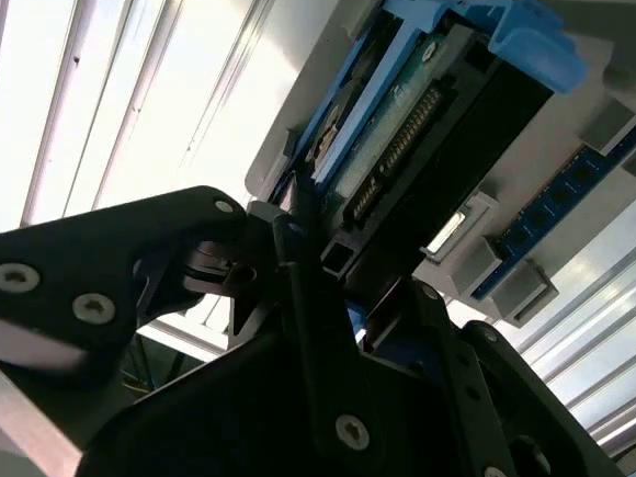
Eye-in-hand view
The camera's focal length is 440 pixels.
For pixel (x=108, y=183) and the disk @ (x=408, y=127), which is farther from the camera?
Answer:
pixel (x=108, y=183)
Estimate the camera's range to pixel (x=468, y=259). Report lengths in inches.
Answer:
about 11.0 in
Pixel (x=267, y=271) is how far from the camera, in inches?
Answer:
about 4.4 in
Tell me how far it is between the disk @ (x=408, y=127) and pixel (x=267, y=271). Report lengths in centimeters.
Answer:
about 5.0 cm
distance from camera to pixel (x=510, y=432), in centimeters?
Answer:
about 9.8 cm
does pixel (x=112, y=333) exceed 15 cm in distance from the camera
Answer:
no
